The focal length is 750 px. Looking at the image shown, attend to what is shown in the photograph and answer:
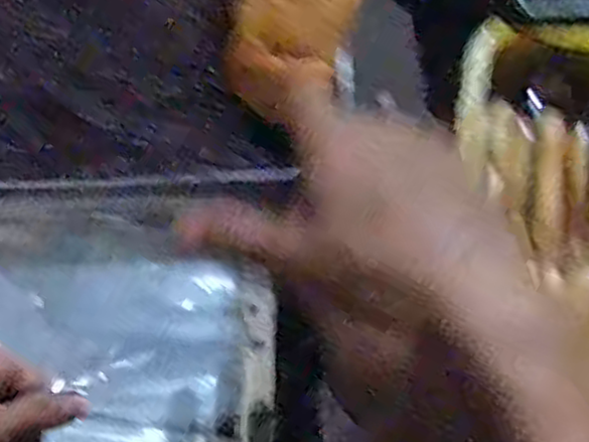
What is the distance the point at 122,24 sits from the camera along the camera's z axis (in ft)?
1.762

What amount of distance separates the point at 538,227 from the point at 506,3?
207 millimetres

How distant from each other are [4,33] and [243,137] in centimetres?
19.0

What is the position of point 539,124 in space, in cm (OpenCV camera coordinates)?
(22.4, -9.1, 74.4)

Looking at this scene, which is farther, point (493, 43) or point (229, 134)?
point (493, 43)

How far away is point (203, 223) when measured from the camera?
52.3 cm

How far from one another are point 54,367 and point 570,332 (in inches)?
17.43

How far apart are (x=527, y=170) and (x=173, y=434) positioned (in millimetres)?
427

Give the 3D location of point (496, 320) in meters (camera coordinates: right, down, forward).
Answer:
(0.175, 0.088, 0.702)

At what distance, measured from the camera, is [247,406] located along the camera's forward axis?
1.666 ft

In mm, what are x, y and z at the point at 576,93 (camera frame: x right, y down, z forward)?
(259, -120, 751)

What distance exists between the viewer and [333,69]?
0.515 metres

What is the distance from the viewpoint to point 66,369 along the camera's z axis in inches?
19.42

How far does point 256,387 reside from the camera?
0.512 m

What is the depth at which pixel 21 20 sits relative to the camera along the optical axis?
519mm

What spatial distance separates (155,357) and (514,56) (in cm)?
44.8

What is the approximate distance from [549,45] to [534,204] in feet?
0.491

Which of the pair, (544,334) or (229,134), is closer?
(229,134)

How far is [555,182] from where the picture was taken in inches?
29.11

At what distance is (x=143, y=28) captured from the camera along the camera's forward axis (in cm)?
54.1
